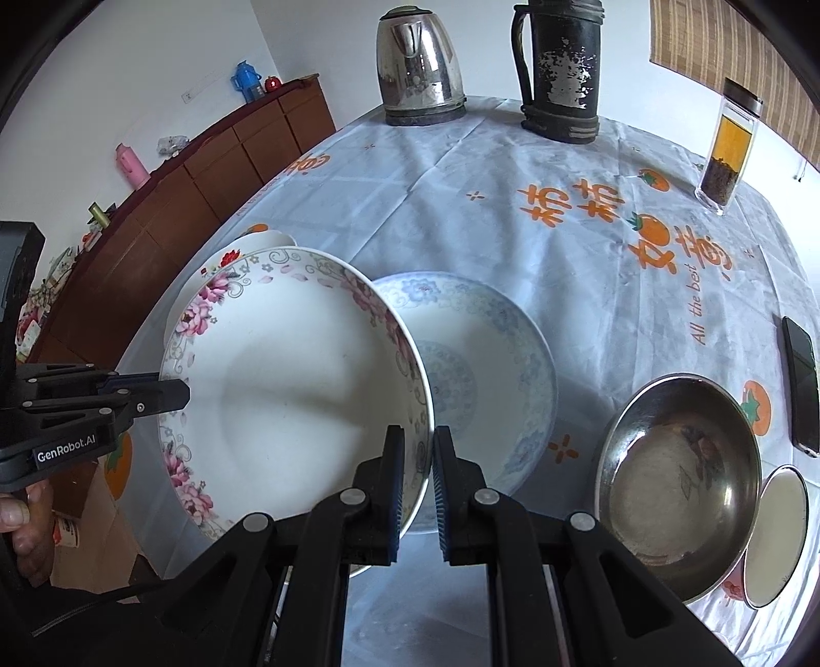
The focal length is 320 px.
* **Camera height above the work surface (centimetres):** 20.2
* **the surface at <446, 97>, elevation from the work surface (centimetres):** 4.3
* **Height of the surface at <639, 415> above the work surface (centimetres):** 4.9
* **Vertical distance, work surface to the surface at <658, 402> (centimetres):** 4.9
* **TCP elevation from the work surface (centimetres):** 7.3
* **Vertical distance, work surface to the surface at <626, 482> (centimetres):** 2.8
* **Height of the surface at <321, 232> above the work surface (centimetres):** 0.0
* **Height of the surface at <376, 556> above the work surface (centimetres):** 12.4
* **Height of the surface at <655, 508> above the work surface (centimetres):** 2.2
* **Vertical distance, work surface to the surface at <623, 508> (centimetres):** 2.4
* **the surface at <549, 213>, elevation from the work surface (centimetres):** 0.0
